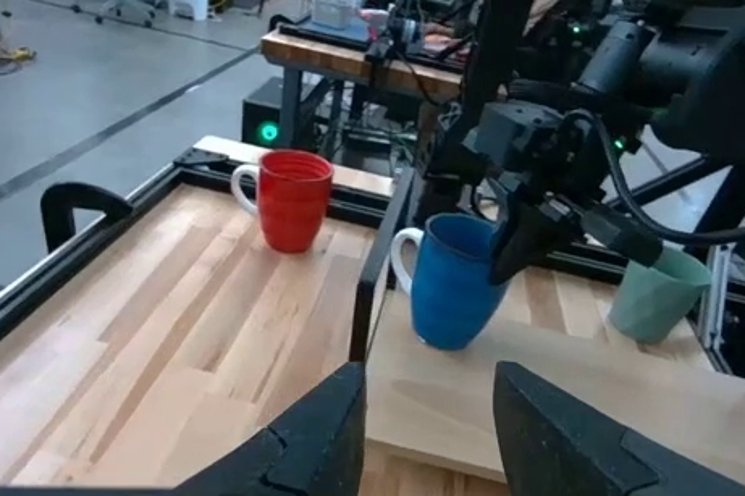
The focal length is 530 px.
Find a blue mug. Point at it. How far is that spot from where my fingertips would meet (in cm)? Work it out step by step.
Where the fingertips would meet: pixel (438, 386), depth ≈ 11.0 cm
Blue mug: pixel (451, 278), depth ≈ 44.5 cm
Ahead = object depth − fingertip depth = 44.5 − 11.0 = 33.5 cm
Right of the fingertips ≈ 4.3 cm
Down from the fingertips ≈ -3.3 cm
Straight-line distance = √(ahead² + right² + down²) = √(33.5² + 4.3² + (-3.3)²) = 33.9 cm
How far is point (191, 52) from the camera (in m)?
4.30
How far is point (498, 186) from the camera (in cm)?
40.8
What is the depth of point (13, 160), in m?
2.41
